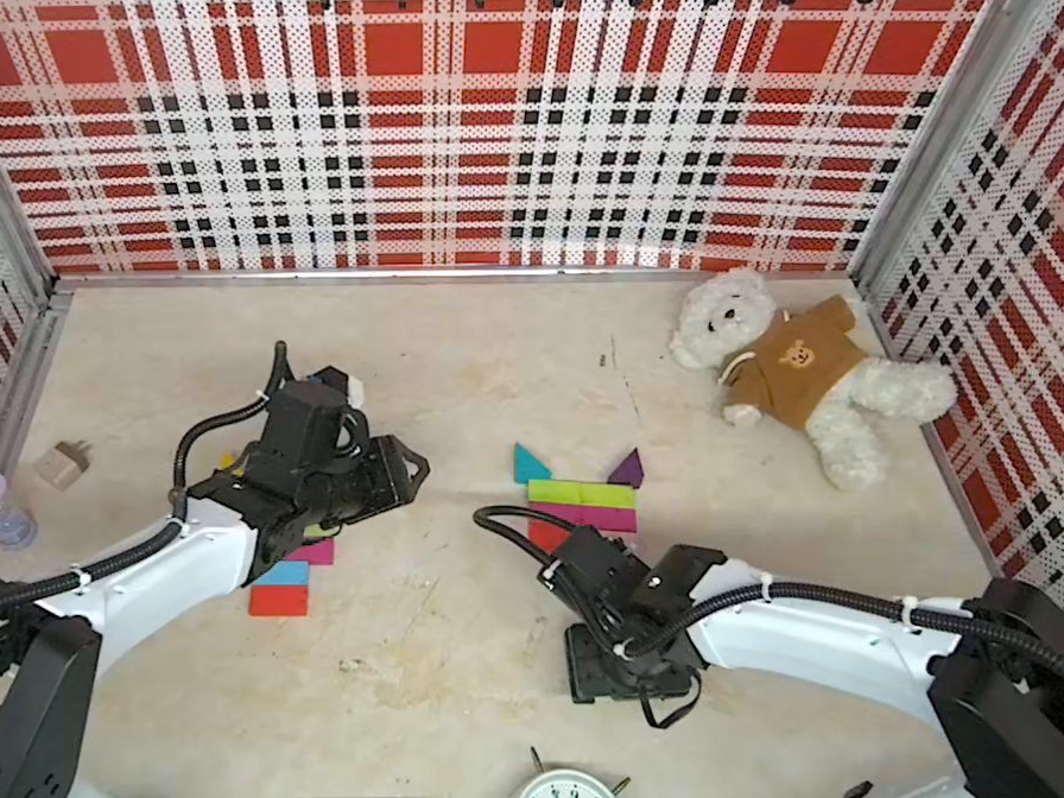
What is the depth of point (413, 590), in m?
0.939
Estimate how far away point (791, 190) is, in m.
1.174
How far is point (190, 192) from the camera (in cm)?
118.3
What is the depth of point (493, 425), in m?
1.072
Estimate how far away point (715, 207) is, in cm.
121.4
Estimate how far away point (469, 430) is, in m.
1.079
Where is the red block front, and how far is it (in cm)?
(263, 601), 92.8 cm
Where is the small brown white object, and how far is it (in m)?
(63, 464), 1.013 m
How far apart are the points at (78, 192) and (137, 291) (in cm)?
15.9
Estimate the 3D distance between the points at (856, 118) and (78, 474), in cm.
105.0
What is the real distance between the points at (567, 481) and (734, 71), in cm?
52.8
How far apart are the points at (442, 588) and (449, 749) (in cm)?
16.5
